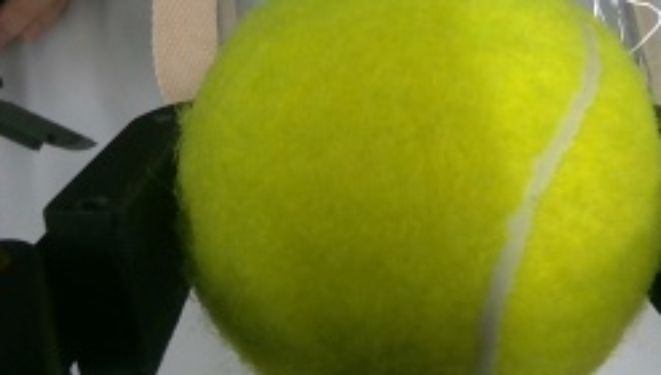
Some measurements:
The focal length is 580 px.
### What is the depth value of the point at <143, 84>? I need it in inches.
13 in.

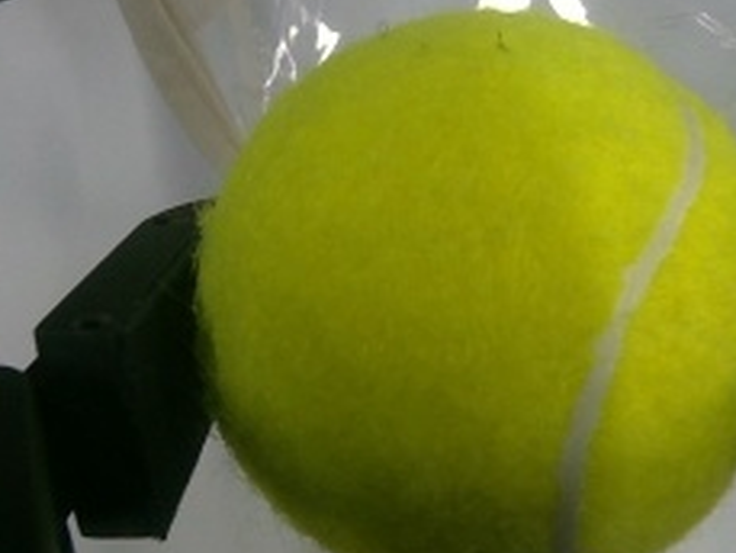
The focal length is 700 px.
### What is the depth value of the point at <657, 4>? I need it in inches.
11 in.

